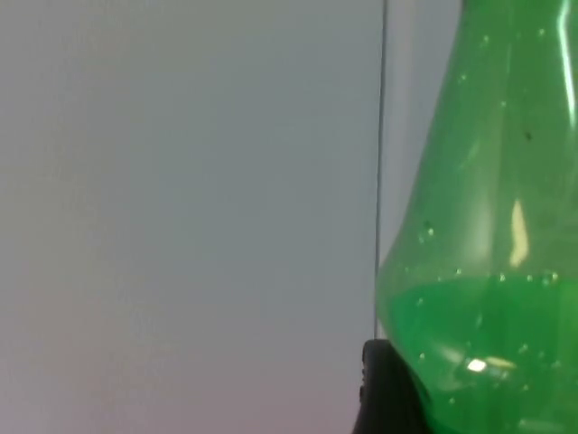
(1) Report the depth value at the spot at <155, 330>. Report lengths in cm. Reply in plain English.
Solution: The image puts the spot at <155, 330> at a depth of 34.6 cm.
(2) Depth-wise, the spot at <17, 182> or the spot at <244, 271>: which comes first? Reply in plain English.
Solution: In the depth comparison of the spot at <17, 182> and the spot at <244, 271>, the closer one is the spot at <17, 182>.
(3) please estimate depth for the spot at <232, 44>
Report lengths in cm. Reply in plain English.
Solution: Looking through the camera, the spot at <232, 44> is about 32.3 cm away.
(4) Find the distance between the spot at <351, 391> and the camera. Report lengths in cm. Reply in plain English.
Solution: The range from the camera to the spot at <351, 391> is 42.7 cm.
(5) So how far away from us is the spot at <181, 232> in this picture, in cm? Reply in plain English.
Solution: The spot at <181, 232> has a depth from the camera of 33.4 cm.
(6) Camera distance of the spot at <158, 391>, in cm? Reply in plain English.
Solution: The spot at <158, 391> is at a depth of 35.8 cm.
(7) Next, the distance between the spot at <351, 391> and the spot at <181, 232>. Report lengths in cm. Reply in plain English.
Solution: The spot at <181, 232> lies at a distance from the spot at <351, 391> of about 19.1 cm.
